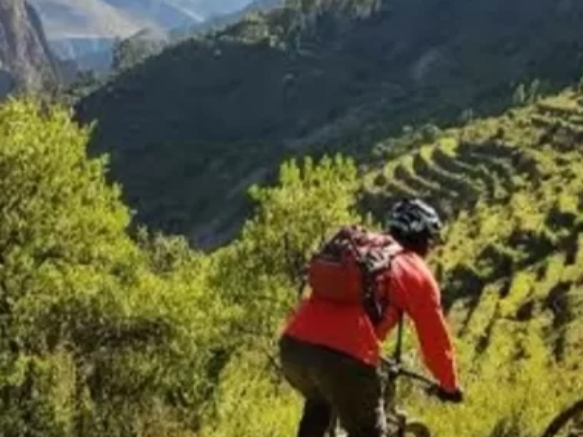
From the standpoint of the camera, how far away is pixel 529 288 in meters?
77.9

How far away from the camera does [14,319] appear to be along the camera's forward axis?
2510 cm

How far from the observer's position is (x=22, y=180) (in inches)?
1055

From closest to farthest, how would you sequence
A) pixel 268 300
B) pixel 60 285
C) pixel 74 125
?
pixel 60 285 → pixel 74 125 → pixel 268 300

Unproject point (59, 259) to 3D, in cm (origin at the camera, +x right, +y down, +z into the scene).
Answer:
(-521, 92, 2722)

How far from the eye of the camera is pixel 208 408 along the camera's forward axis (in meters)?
23.7

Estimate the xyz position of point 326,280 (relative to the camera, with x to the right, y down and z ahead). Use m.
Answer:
(0.26, 0.46, 9.01)

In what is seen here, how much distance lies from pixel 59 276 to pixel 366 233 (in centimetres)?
1694

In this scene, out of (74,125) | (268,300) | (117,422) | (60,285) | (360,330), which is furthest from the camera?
(268,300)

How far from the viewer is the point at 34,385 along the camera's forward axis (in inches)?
917

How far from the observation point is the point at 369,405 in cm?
929

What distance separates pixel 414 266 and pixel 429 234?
1.82 ft

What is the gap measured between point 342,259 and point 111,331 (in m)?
17.2

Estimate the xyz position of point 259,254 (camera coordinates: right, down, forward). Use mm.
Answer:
(-1091, 1224, 40934)

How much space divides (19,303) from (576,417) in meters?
15.3

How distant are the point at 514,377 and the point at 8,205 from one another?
46.4ft

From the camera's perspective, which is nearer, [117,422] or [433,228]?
[433,228]

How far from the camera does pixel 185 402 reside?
2565 cm

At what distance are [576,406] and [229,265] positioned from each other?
2873cm

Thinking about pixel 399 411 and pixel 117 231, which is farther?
pixel 117 231

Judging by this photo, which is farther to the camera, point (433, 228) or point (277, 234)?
point (277, 234)

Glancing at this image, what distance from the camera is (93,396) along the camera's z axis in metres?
24.5

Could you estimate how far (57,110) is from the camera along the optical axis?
29.5 meters
